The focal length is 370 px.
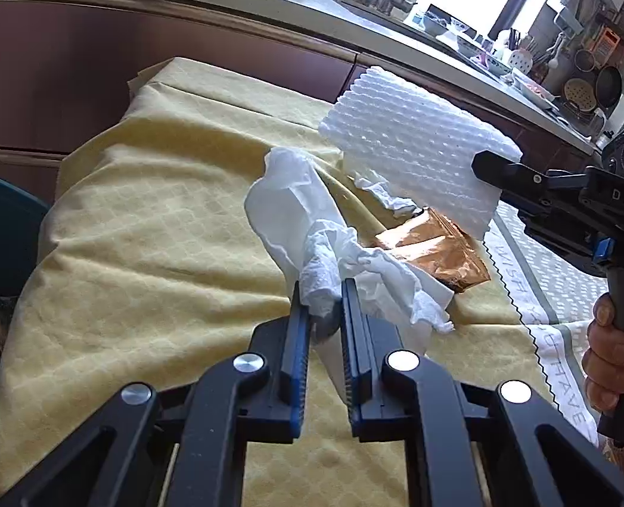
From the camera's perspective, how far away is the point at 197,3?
457mm

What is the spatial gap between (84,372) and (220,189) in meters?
0.164

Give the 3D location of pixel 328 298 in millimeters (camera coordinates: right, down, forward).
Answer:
(5, 14, 111)

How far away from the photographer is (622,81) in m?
1.412

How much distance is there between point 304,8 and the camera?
0.519 m

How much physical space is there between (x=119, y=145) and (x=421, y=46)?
72.6 cm

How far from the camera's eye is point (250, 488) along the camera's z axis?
0.455ft

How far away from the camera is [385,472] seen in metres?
0.165

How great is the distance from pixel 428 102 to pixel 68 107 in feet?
1.978

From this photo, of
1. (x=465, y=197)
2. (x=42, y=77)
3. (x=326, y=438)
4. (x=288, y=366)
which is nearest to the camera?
(x=288, y=366)

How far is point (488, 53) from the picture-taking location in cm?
113.3

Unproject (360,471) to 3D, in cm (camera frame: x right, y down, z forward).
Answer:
(2.3, 11.2, 16.2)

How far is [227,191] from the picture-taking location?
10.28 inches

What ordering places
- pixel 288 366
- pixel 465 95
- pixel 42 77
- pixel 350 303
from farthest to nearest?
1. pixel 465 95
2. pixel 42 77
3. pixel 350 303
4. pixel 288 366

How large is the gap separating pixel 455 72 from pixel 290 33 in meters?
0.415

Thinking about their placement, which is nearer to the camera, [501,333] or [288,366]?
[288,366]

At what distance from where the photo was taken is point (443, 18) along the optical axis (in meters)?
1.191

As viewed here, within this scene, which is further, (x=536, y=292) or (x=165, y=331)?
(x=536, y=292)

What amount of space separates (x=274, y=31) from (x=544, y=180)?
0.528 m

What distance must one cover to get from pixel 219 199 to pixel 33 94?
0.517 m

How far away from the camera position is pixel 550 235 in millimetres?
224

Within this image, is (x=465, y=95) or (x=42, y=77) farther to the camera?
(x=465, y=95)

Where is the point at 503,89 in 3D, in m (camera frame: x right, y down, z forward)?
(0.582, -0.479, 0.918)
